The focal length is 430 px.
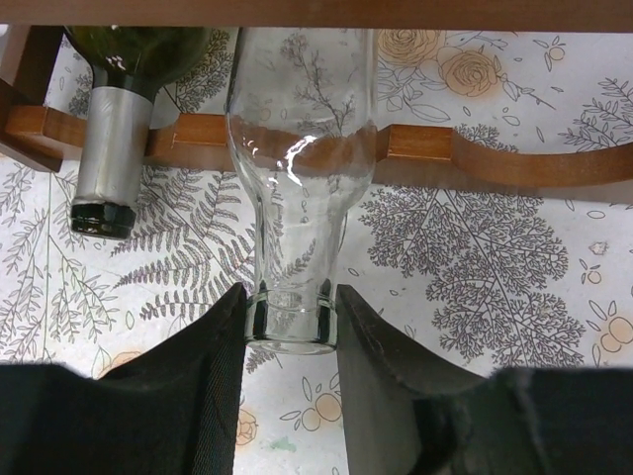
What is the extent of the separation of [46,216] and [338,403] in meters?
0.191

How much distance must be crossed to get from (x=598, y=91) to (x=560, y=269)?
94 millimetres

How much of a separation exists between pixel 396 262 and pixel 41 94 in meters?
0.210

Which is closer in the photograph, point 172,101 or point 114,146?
point 114,146

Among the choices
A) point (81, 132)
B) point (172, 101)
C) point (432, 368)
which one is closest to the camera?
point (432, 368)

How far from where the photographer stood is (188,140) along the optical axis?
0.620 ft

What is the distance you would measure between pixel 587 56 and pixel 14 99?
0.290 meters

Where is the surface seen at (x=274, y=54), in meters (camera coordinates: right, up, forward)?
(-0.013, 0.056, 0.131)

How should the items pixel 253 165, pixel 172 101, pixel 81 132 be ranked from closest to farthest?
pixel 253 165 → pixel 81 132 → pixel 172 101

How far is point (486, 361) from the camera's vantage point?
194 millimetres

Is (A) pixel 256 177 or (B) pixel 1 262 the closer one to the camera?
(A) pixel 256 177

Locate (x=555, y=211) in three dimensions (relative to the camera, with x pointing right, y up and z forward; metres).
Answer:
(0.112, 0.012, 0.206)

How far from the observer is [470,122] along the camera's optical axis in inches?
8.74

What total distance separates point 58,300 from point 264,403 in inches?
4.94

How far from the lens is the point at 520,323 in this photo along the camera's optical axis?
0.643 feet

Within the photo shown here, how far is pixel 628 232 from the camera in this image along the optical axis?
200mm

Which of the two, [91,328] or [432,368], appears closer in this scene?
[432,368]

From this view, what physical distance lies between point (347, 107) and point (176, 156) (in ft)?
0.362

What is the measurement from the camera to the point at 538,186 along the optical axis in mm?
191

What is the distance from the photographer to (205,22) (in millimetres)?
112

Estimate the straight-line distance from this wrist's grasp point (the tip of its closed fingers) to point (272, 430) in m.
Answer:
0.085

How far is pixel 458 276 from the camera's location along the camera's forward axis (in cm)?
20.4

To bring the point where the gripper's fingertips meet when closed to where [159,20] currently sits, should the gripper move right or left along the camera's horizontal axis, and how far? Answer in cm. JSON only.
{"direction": "left", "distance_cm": 3.4}

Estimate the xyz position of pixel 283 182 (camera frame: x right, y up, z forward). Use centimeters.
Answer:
(-1.0, 1.7, 12.9)

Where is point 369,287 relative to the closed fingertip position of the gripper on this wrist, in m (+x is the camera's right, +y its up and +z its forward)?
(0.034, -0.004, 0.058)

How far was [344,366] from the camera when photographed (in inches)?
4.87

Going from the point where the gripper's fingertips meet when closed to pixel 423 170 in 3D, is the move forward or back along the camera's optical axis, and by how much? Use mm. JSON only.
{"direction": "forward", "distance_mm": 40}
